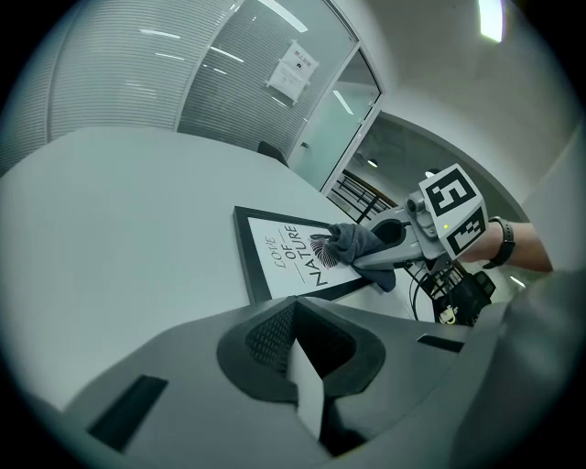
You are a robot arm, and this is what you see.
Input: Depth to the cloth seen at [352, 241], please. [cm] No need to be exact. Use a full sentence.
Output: The range from the camera to the cloth seen at [352, 241] is 18 cm.
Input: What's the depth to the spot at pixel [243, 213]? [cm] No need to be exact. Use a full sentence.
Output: From where the picture was taken, the spot at pixel [243, 213] is about 18 cm away.
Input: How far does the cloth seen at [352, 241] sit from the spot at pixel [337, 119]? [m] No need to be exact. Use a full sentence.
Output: Measured point to point, the spot at pixel [337, 119] and the cloth seen at [352, 241] are 2.60 m apart.
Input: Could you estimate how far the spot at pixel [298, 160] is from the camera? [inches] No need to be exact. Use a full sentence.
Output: The estimated depth of the spot at pixel [298, 160] from the camera is 99 in.
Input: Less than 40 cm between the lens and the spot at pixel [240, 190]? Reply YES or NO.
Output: YES
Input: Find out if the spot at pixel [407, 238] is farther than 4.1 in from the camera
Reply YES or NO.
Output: YES
